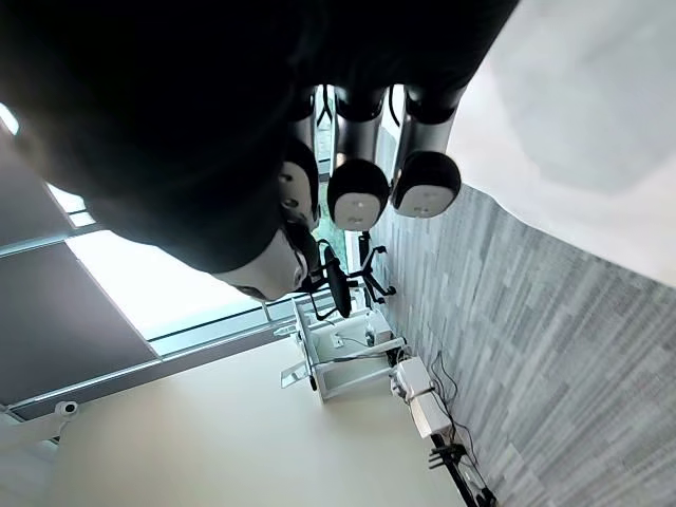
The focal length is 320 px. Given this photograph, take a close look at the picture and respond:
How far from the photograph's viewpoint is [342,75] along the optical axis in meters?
0.068

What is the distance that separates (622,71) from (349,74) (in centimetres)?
14.2

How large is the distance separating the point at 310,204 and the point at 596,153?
14.3 centimetres

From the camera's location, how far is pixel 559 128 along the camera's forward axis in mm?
159

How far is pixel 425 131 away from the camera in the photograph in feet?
0.345

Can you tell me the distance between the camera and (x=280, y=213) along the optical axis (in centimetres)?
7.9

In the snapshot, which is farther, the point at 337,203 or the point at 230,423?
the point at 230,423

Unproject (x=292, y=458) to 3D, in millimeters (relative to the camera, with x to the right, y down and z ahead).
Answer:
(-216, 1146, 1889)

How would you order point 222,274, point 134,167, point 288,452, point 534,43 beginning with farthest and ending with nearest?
point 288,452 > point 534,43 > point 222,274 > point 134,167

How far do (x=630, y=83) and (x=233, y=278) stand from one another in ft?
0.581

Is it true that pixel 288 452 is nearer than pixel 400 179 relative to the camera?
No

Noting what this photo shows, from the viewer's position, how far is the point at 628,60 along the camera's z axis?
12.9 cm

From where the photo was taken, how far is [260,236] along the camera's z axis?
70mm

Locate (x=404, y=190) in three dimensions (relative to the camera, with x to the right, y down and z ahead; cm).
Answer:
(2.7, -2.7, 11.5)

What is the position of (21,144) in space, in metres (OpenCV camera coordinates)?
(-0.055, -0.022, 0.057)

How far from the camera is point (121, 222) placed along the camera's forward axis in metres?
0.060

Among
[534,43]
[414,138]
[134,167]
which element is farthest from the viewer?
[534,43]

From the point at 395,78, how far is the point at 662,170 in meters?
0.136

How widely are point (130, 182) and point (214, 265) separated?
0.087 ft

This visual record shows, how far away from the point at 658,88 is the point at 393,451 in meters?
2.115

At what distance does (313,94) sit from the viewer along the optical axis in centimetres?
8.4

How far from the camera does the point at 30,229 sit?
165.9 cm

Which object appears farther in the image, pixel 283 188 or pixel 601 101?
pixel 601 101
